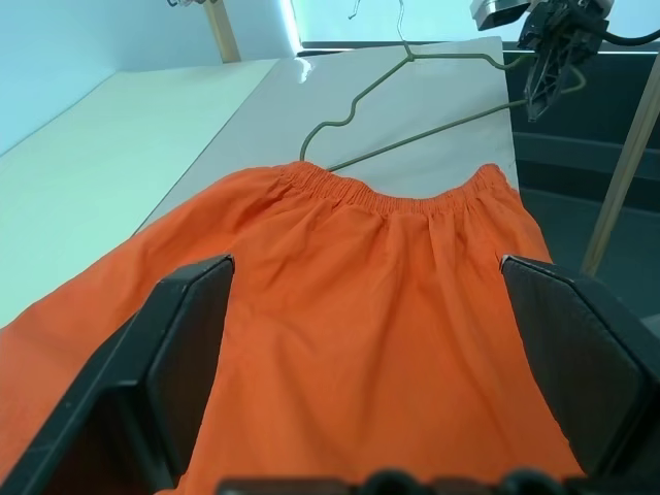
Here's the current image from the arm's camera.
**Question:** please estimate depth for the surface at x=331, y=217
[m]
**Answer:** 0.384

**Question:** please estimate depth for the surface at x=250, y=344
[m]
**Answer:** 0.310

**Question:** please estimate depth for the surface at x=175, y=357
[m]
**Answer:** 0.068

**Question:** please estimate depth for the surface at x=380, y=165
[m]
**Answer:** 0.472

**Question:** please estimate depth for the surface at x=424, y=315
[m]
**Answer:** 0.301

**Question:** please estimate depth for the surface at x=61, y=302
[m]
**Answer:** 0.355

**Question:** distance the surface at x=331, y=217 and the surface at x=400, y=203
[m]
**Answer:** 0.066

